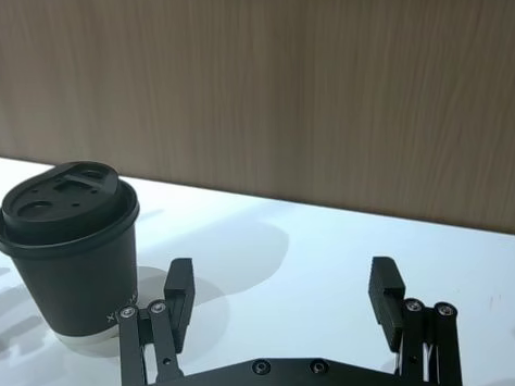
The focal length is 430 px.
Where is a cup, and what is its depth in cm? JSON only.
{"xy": [70, 246], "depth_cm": 24.2}
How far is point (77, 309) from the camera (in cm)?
27.2
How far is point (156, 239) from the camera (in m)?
0.405
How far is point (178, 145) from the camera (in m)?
0.477
